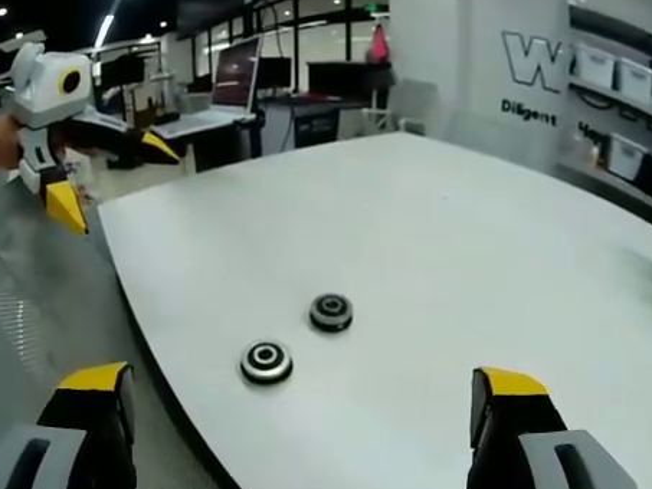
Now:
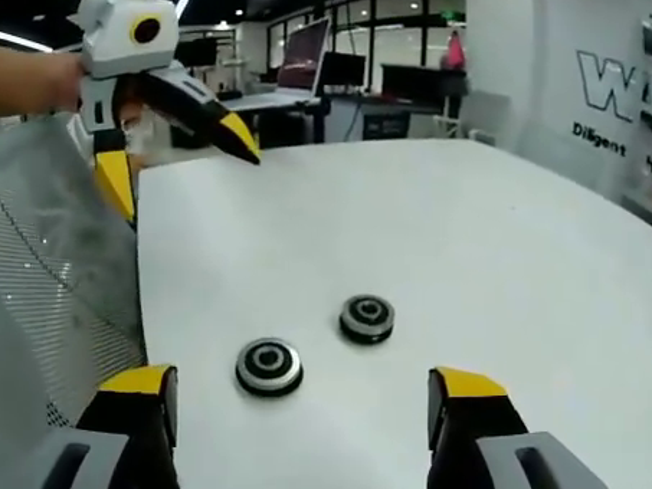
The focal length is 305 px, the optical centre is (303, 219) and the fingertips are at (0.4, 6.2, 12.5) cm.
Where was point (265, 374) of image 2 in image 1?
[264, 367]
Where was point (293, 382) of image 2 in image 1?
[286, 371]
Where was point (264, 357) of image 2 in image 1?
[261, 354]
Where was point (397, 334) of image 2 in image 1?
[358, 321]
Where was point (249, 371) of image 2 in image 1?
[252, 366]
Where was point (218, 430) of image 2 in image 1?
[238, 417]
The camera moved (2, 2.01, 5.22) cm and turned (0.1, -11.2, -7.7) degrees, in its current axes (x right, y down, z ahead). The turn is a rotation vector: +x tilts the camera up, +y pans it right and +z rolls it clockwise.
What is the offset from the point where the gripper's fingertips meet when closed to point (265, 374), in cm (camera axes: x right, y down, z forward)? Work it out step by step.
Same point in image 1: (264, 367)
Lens distortion: too large to triangulate
Depth by eye ~ 17.0 cm
Right of the camera ~ -2.3 cm
Down from the camera ~ 9.6 cm
From the fingertips = (right, down, depth) - fingertips = (-2.3, 9.6, 17.0) - (0.4, 6.2, 12.5) = (-2.7, 3.4, 4.5) cm
Would closing now pinch that exact spot? no
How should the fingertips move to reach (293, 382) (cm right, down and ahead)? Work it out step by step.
Same point in image 1: (286, 371)
Lens distortion: too large to triangulate
Depth by eye ~ 17.3 cm
Right of the camera ~ -0.6 cm
Down from the camera ~ 10.3 cm
From the fingertips = (right, down, depth) - fingertips = (-0.6, 10.3, 17.3) - (0.4, 6.2, 12.5) = (-1.0, 4.1, 4.8) cm
Would closing now pinch that exact spot? no
